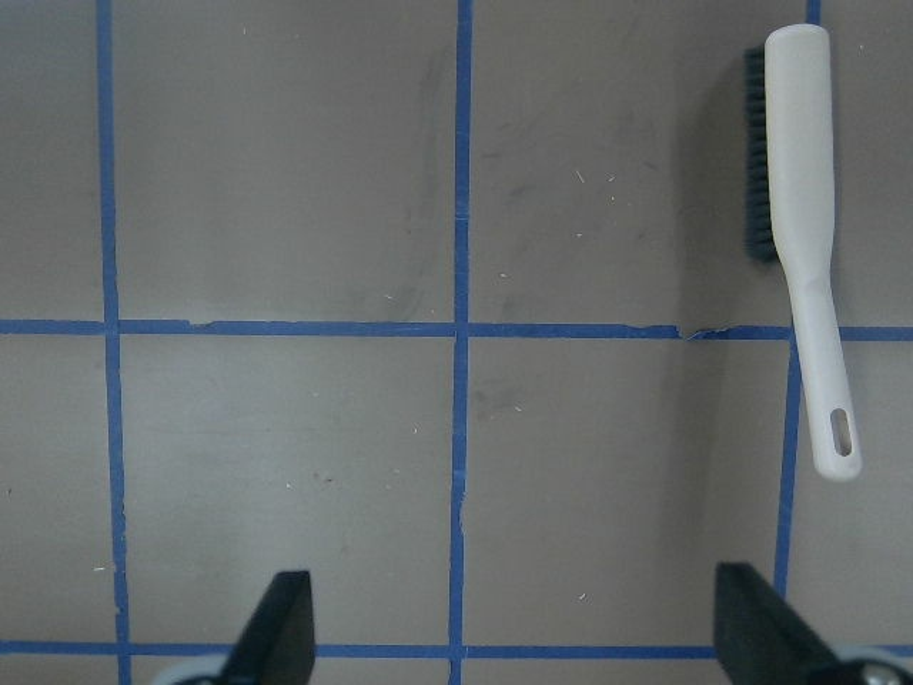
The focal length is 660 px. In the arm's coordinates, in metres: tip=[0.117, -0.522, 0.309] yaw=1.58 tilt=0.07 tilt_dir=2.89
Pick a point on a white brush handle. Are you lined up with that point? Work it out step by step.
White brush handle: at (796, 50)
Spot straight below the gripper: (472, 411)
Gap right in the picture ≈ 0.199 m
Gap up in the picture ≈ 0.222 m
Picture right, in the arm's axes = (cos(yaw), sin(yaw)) = (cos(1.58), sin(1.58)) = (-0.009, 1.000)
Picture up, in the arm's axes = (-sin(yaw), cos(yaw)) = (-1.000, -0.009)
Move = gap right × picture right + gap up × picture up = 0.199 × (-0.009, 1.000) + 0.222 × (-1.000, -0.009) = (-0.224, 0.197) m
Target = tip + move = (0.117, -0.522) + (-0.224, 0.197) = (-0.107, -0.325) m
Distance to move = √((-0.224)² + 0.197²) = 0.298 m
Lined up (within 0.02 m)? 0.298 ≥ 0.02, so no
